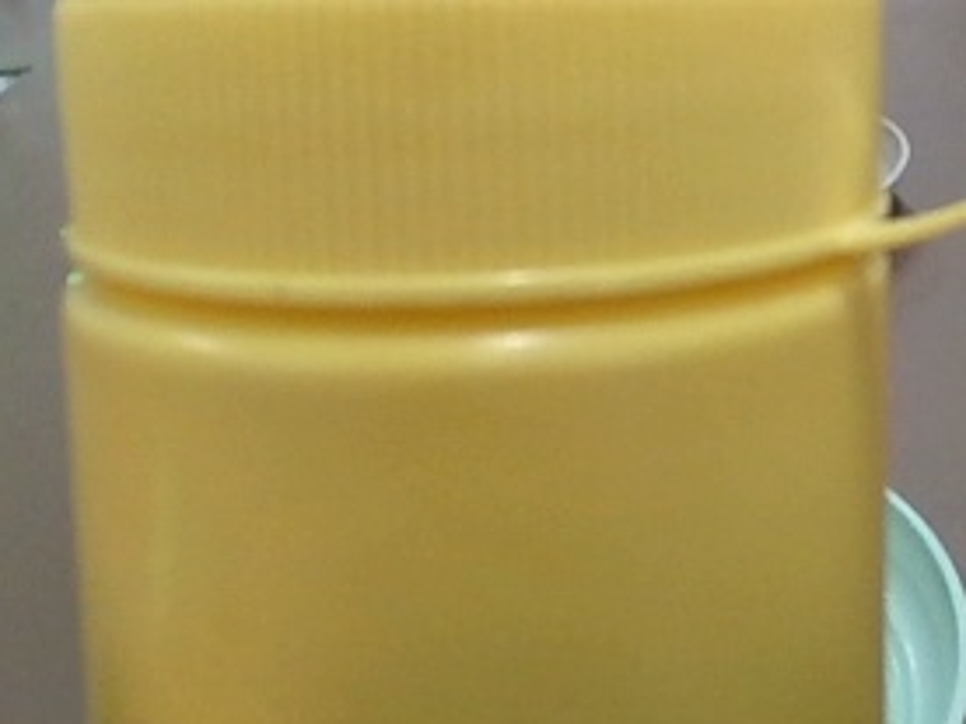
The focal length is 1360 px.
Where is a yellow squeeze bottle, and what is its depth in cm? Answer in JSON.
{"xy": [477, 323], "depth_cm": 7.9}
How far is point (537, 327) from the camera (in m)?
0.080
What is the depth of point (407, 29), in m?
0.077
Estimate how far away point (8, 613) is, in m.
0.390
